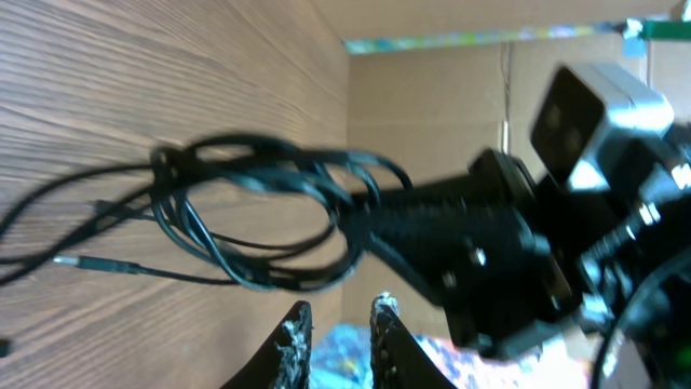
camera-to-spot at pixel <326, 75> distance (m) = 0.890
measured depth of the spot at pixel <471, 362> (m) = 0.972
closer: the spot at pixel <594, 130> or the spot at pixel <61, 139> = spot at pixel <594, 130>
